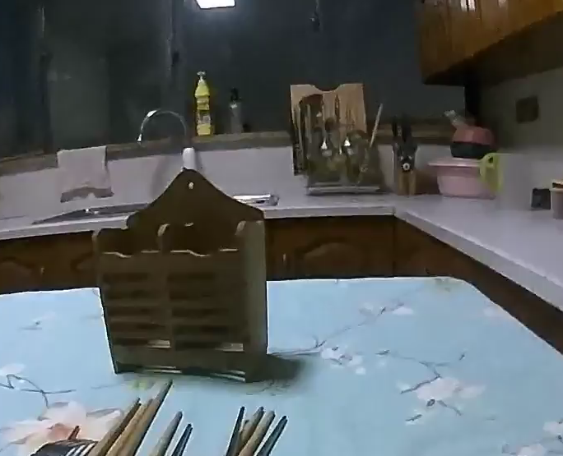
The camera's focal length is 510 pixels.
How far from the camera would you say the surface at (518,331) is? 51.1 centimeters
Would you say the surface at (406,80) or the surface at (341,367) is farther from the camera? the surface at (406,80)
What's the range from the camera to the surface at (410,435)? 31.9 centimeters
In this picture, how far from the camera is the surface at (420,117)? 206.6 centimeters
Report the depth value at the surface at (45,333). 57.3 centimeters
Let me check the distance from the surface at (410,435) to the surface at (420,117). 191.8 centimeters
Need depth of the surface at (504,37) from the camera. 118.3 centimeters
